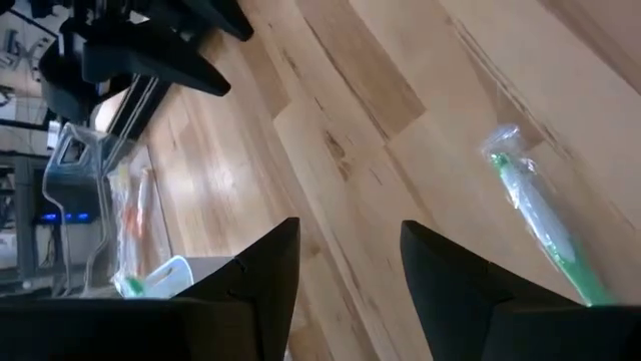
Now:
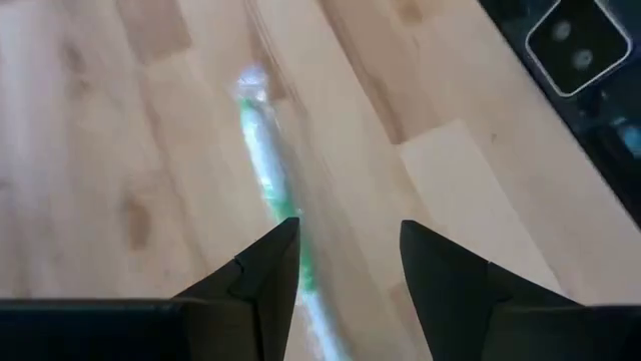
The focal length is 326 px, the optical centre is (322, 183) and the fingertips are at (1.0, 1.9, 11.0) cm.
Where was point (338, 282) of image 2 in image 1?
out of view
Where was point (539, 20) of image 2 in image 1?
out of view
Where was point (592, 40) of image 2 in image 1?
out of view
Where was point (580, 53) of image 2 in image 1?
out of view
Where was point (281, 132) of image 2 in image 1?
[547, 181]
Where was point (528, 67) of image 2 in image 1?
out of view
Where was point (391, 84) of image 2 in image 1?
out of view
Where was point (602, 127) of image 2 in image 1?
out of view
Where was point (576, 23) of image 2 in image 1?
out of view
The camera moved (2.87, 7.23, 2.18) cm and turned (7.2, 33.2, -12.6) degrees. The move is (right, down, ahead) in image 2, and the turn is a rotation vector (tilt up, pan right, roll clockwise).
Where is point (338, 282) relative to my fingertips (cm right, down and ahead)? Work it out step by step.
Same point in image 1: out of view, so can't triangulate
Depth ~ 17.2 cm
Right of the camera = (x - centre x) * depth / focal length = (338 - 322) * 17.2 / 326 = 0.8 cm
Down from the camera = (y - centre y) * depth / focal length = (282 - 183) * 17.2 / 326 = 5.2 cm
Offset = (right, down, depth) - fingertips = (0.8, 5.2, 17.2) - (1.0, 1.9, 11.0) = (-0.2, 3.3, 6.2) cm
Between the fingers? no
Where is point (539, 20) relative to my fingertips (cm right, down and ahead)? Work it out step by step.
Same point in image 1: out of view, so can't triangulate
Depth ~ 17.0 cm
Right of the camera ~ 11.5 cm
Down from the camera ~ -8.6 cm
Offset = (right, down, depth) - fingertips = (11.5, -8.6, 17.0) - (1.0, 1.9, 11.0) = (10.5, -10.5, 6.0) cm
Between the fingers? no
